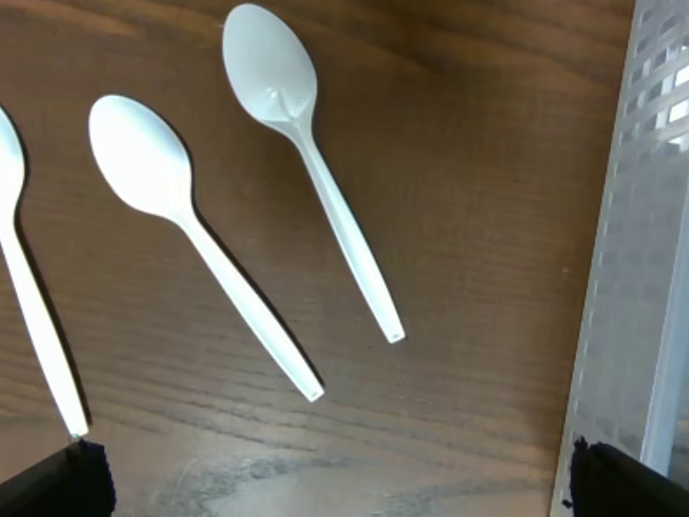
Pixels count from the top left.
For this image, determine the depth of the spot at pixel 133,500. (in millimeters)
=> 257 mm.
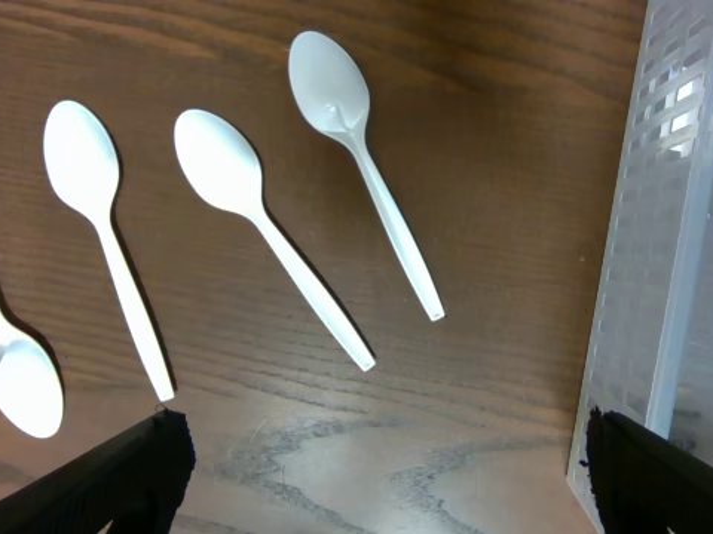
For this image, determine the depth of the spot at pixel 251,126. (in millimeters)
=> 260 mm.
